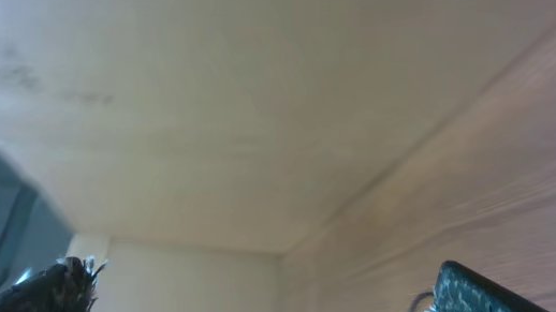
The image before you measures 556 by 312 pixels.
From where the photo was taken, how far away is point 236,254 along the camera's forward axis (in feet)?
4.571

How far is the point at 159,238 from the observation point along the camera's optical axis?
1.262 metres

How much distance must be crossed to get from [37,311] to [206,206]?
0.877 meters

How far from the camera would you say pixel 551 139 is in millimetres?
376

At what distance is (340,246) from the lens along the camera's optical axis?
0.837m

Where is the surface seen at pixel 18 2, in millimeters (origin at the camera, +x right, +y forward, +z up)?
(-280, 360, 166)

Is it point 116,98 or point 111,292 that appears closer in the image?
point 116,98

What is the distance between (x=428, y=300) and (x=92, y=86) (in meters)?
0.583

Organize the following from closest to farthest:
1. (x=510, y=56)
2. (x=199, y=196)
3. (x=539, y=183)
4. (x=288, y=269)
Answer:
(x=539, y=183) < (x=510, y=56) < (x=199, y=196) < (x=288, y=269)

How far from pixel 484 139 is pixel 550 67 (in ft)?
0.365

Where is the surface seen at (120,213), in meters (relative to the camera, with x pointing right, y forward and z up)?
(-0.470, 1.026, -0.173)

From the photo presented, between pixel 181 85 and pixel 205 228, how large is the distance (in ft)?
2.419

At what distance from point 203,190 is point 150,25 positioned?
0.501 metres

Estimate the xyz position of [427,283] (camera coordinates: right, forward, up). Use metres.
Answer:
(0.225, 0.532, -0.192)

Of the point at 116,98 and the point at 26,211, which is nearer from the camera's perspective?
the point at 116,98

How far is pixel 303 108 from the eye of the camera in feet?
1.739

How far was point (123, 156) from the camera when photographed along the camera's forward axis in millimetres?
683

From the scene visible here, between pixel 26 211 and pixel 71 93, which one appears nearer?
pixel 71 93

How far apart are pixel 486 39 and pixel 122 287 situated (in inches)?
51.32

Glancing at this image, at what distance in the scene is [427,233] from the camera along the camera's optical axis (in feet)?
1.789

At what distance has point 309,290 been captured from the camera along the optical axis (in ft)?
3.227

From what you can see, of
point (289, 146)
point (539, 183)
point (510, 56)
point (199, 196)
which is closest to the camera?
point (539, 183)

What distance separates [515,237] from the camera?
40.2 cm
